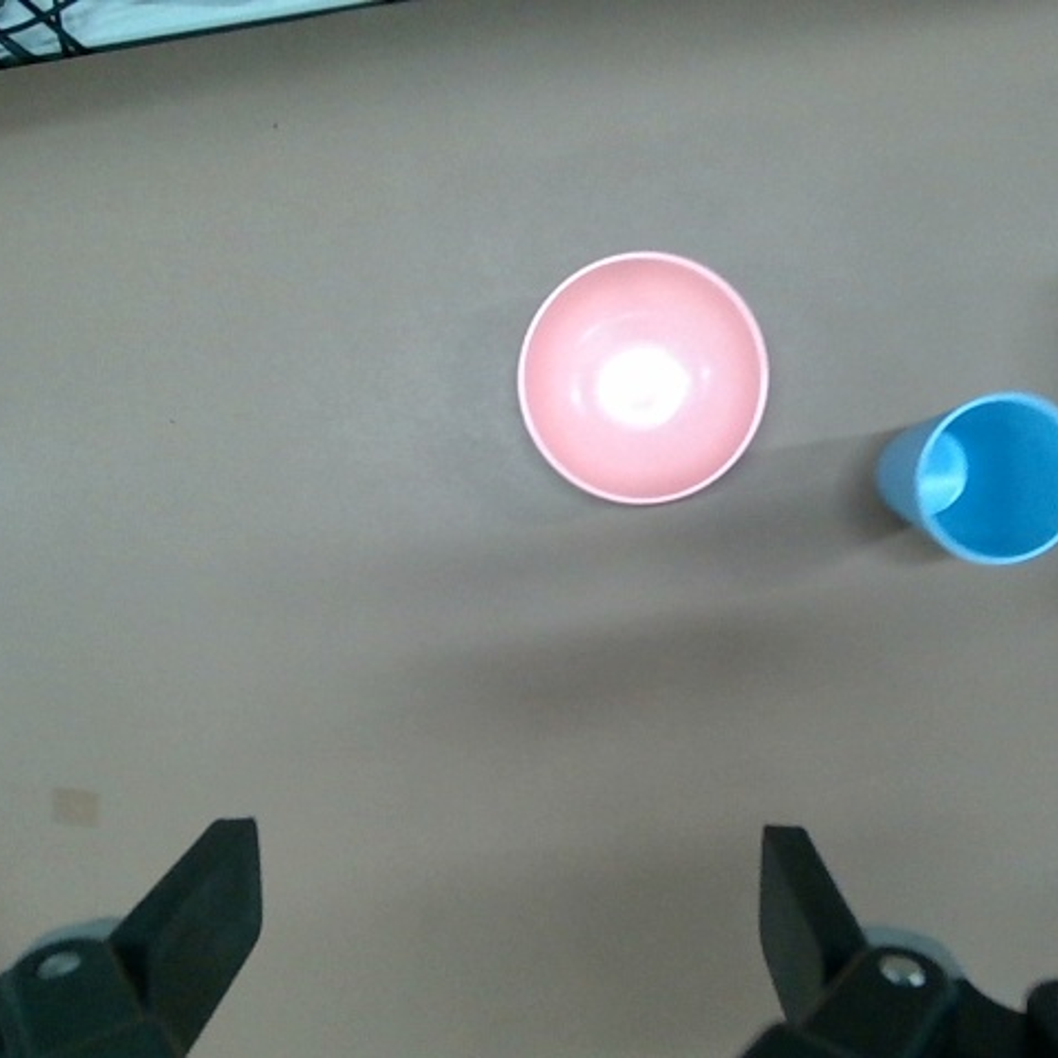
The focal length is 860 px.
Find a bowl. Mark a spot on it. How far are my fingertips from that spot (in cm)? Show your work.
Where the fingertips would meet: pixel (518, 843), depth ≈ 16.4 cm
Bowl: pixel (644, 362), depth ≈ 50.6 cm
Forward = object depth − fingertip depth = 50.6 − 16.4 = 34.2 cm
Right of the fingertips ≈ 5.2 cm
Down from the fingertips ≈ -16.0 cm
Distance = √(forward² + right² + down²) = √(34.2² + 5.2² + (-16.0)²) = 38.1 cm
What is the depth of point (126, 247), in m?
0.517
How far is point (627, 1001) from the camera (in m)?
0.561
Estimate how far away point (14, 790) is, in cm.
55.4
